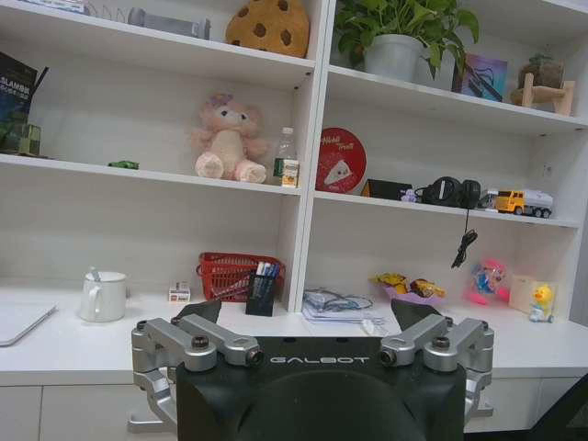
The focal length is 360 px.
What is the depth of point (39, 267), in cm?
106.9
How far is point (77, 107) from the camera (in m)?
1.057
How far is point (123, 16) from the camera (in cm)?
100.6
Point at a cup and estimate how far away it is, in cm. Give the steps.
Pixel: (105, 296)
Opposite edges: (101, 272), (101, 322)
Span in pixels = 322 - 272 = 50 px
Real span ≈ 11.0 cm
Depth = focal length × real span / span in pixels = 360 × 11.0 / 50 = 79.2 cm
